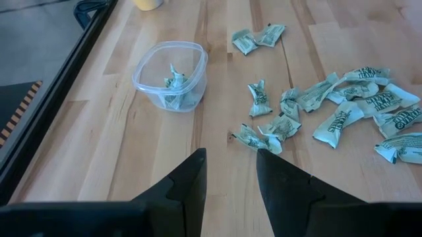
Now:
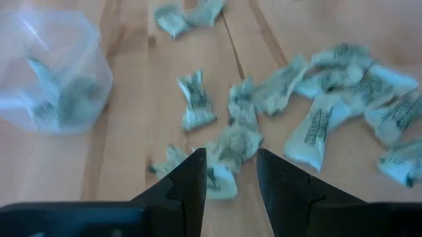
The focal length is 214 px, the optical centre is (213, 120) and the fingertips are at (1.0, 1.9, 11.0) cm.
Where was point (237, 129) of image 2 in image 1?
[284, 118]
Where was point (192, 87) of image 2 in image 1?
[257, 90]
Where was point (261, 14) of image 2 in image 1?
[311, 39]
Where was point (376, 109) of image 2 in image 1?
[383, 114]
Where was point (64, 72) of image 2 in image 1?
[188, 81]
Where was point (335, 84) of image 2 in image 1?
[356, 95]
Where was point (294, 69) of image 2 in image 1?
[329, 83]
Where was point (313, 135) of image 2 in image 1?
[333, 127]
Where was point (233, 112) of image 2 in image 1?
[283, 108]
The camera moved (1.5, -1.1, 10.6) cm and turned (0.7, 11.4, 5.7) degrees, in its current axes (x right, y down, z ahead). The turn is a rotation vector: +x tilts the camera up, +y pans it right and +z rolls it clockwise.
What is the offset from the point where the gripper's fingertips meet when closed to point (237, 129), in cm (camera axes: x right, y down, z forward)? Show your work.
Same point in image 1: (284, 118)
Lens distortion: small
Corrected for the turn = (284, 118) rotated by (-0.7, -11.4, -5.7) degrees = (239, 116)
Disparity in y = 116 - 129 = -13 px
Pixels from centre = 116 - 120 = -4 px
Depth = (focal length · move down - pixels from centre · move ahead) / disparity = (214 · (-1.1) - (-4) · 10.6) / (-13) = (-235.4 - (-42.4)) / (-13) = -193 / (-13) = 14.8 cm
Right of the camera = (x - centre x) · depth / focal length = (237 - 213) · 14.8 / 214 = 1.7 cm
Down from the camera = (y - centre y) · depth / focal length = (129 - 120) · 14.8 / 214 = 0.6 cm
Offset = (right, down, depth) - fingertips = (1.7, 0.6, 14.8) - (1.0, 1.9, 11.0) = (0.7, -1.3, 3.8) cm
Between the fingers? no
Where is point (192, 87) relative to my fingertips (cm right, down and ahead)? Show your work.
Same point in image 1: (257, 90)
Lens distortion: small
Corrected for the turn = (257, 90) rotated by (-0.7, -11.4, -5.7) degrees = (211, 91)
Disparity in x = 211 - 192 = 19 px
Pixels from centre = 211 - 213 = -2 px
Depth = (focal length · move right - pixels from centre · move ahead) / disparity = (214 · 1.5 - (-2) · 10.6) / 19 = (321 - (-21.2)) / 19 = 342.2 / 19 = 18.0 cm
Right of the camera = (x - centre x) · depth / focal length = (192 - 213) · 18.0 / 214 = -1.8 cm
Down from the camera = (y - centre y) · depth / focal length = (87 - 120) · 18.0 / 214 = -2.8 cm
Offset = (right, down, depth) - fingertips = (-1.8, -2.8, 18.0) - (1.0, 1.9, 11.0) = (-2.8, -4.7, 7.0) cm
Between the fingers? no
